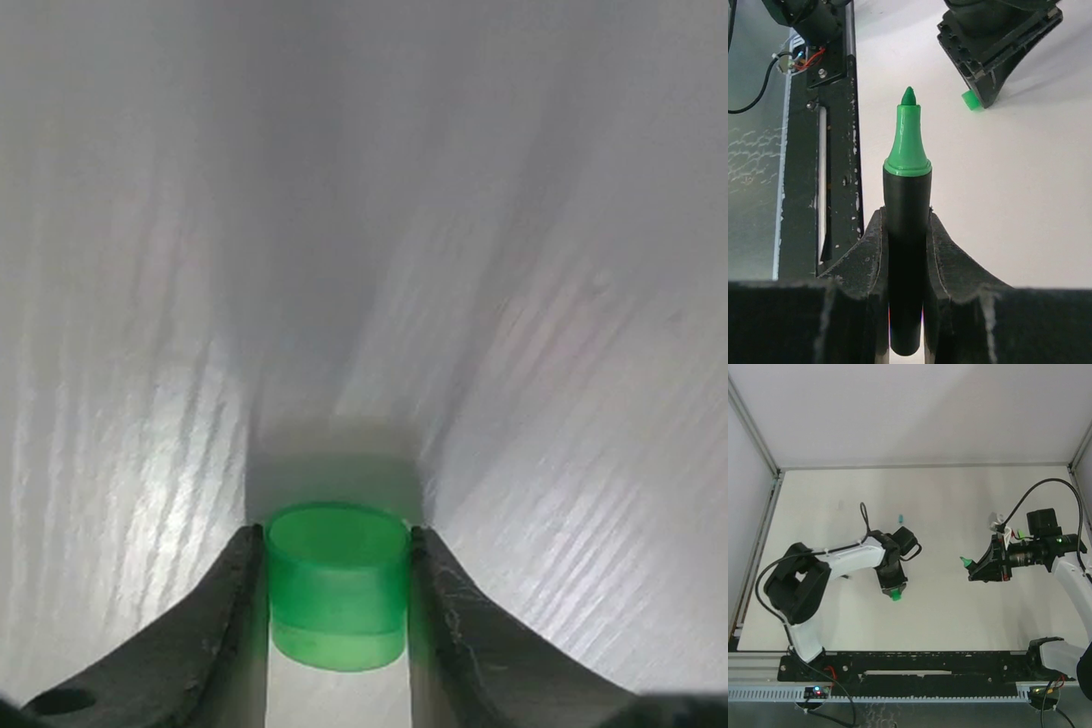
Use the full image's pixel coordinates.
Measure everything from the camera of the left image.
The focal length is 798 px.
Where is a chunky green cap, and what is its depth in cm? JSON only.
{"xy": [342, 587], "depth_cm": 12.9}
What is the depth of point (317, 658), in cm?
14.0
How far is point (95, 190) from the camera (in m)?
0.106
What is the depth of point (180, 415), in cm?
13.3
